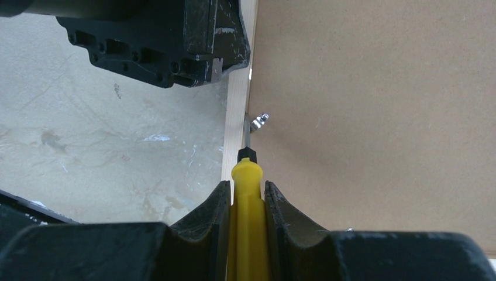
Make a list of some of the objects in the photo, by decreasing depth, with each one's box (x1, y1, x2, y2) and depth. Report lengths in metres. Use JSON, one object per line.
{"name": "brown wooden board", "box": [249, 0, 496, 257], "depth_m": 0.211}
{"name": "small metal screw", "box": [250, 113, 269, 133], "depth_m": 0.211}

